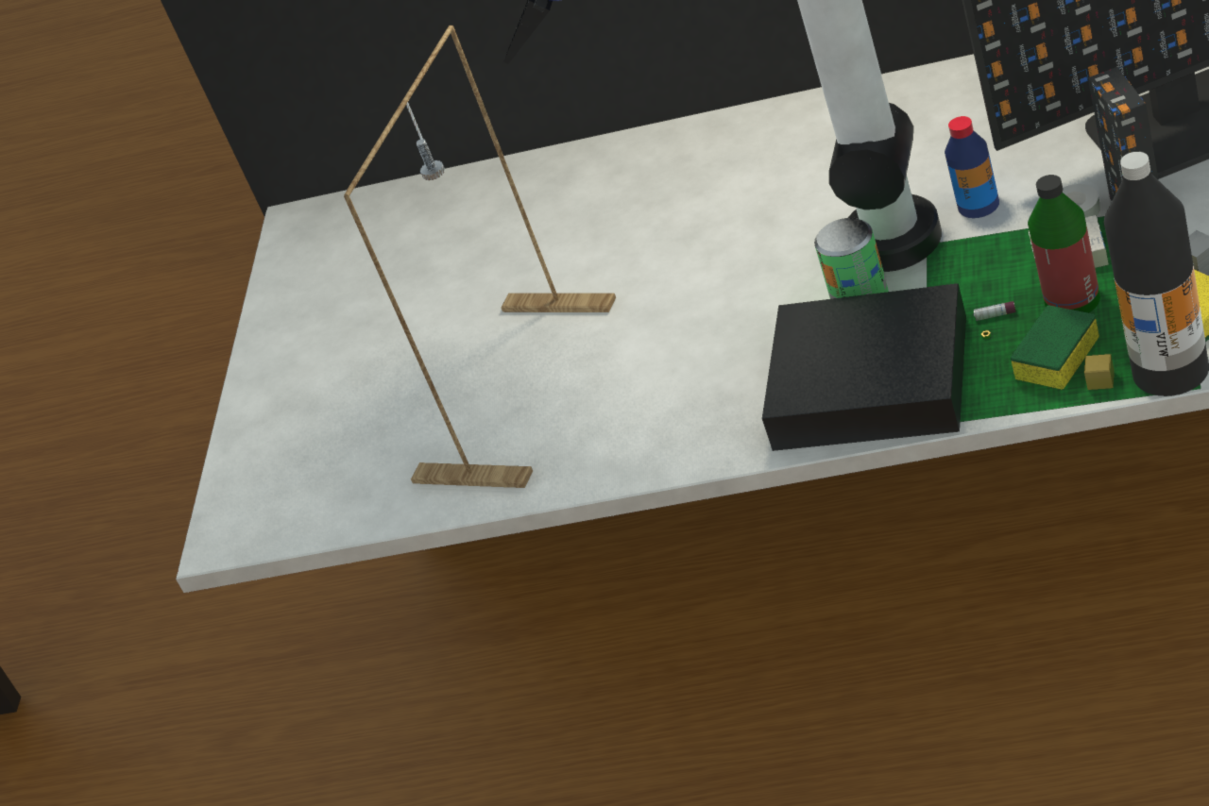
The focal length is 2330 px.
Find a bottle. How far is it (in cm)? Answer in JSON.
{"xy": [1063, 249], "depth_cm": 276.5}
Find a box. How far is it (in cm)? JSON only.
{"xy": [866, 368], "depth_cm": 278.8}
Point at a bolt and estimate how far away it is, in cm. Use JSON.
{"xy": [431, 165], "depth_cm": 281.3}
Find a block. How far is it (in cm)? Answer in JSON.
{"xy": [1098, 372], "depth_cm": 271.1}
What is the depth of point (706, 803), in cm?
340.3
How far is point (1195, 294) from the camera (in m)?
2.620
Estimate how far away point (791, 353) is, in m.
2.848
